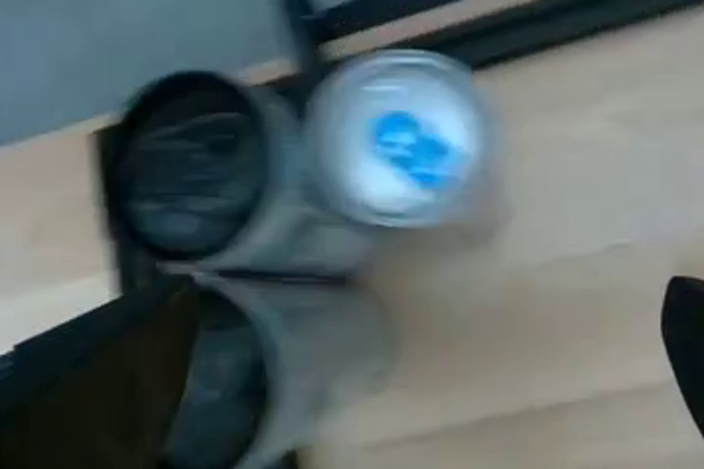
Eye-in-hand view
Query: What is the distance between the camera and the can @ (215,205)?
Result: 17.6 centimeters
Query: How far is the can @ (215,205) laterally from where the fingertips are?
Result: 4.7 centimeters to the left
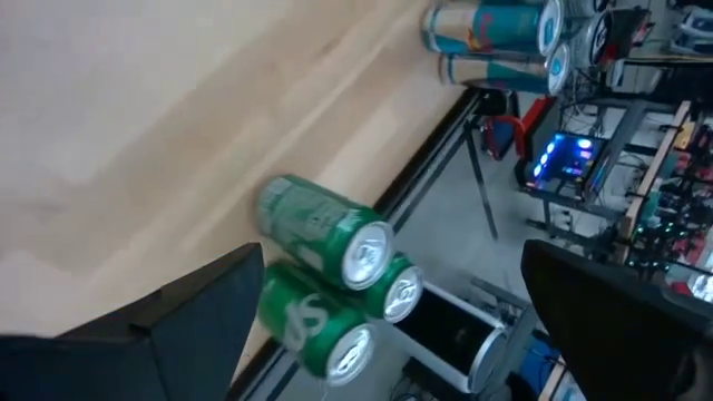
Query: What is the distance between the camera and the green soda can @ (320,328)?
Result: 29.2 centimeters
Query: How far is the green soda can @ (320,328) laterally from where the fingertips are?
Result: 3.9 centimeters to the left
